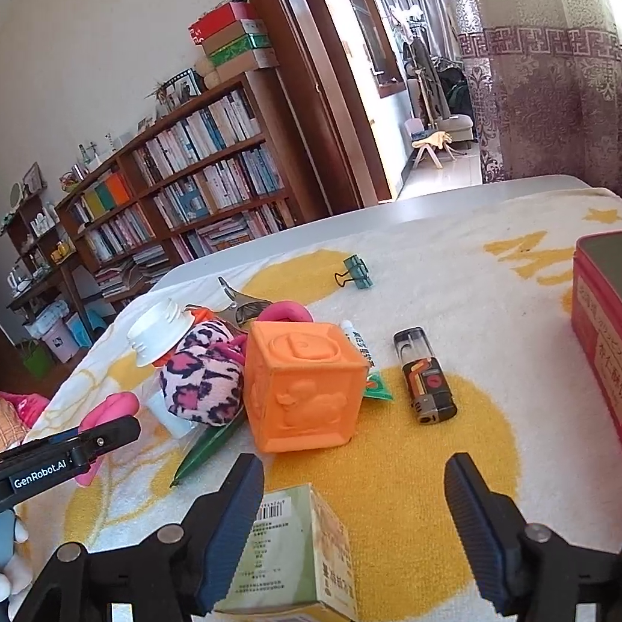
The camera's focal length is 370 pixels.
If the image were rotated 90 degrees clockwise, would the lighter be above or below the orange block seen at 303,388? below
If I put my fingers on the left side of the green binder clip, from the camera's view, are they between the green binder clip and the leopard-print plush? yes
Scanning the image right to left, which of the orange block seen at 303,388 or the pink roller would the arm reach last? the pink roller
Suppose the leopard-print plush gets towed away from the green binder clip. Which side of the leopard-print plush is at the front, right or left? left
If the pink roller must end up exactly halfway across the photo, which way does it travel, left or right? right
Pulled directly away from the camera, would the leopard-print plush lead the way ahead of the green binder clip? no
